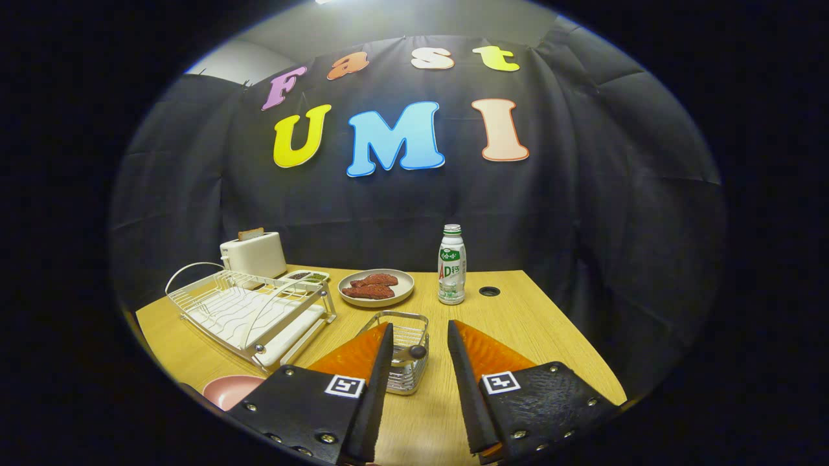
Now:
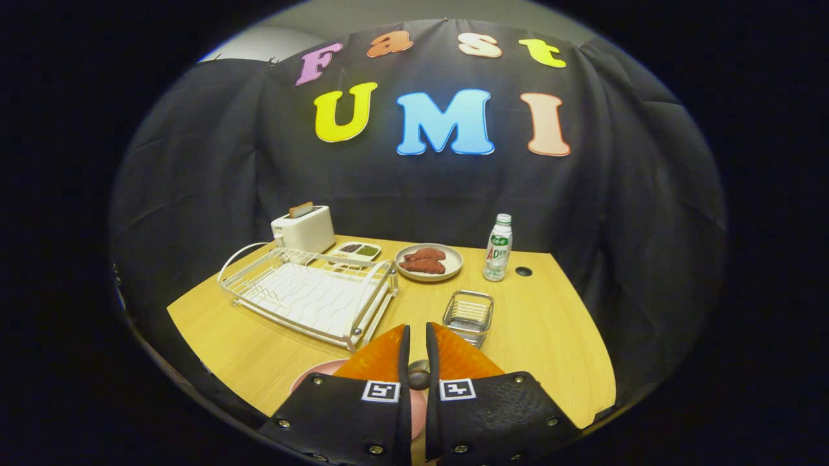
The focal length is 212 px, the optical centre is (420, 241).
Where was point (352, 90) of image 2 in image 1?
[308, 114]
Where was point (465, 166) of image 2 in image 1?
[417, 182]
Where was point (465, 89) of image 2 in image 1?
[414, 103]
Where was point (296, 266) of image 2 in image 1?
[240, 290]
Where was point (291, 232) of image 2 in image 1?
[236, 254]
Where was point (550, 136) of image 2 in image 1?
[505, 140]
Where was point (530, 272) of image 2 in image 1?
[497, 291]
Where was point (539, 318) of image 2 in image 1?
[509, 344]
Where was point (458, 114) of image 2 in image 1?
[406, 129]
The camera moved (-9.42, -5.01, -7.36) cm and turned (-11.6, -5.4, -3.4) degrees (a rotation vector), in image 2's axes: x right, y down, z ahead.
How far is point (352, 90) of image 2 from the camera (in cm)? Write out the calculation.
In image 1: (308, 114)
Lens distortion: too large to triangulate
Depth ≈ 63.3 cm
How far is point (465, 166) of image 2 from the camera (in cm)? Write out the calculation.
In image 1: (417, 182)
Lens distortion: too large to triangulate
Depth ≈ 68.4 cm
